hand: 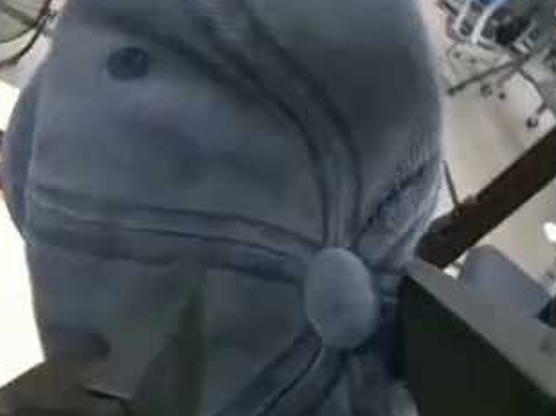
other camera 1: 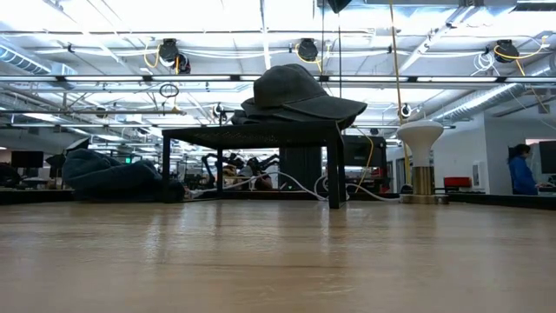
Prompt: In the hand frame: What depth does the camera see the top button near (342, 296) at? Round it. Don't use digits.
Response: Ten centimetres

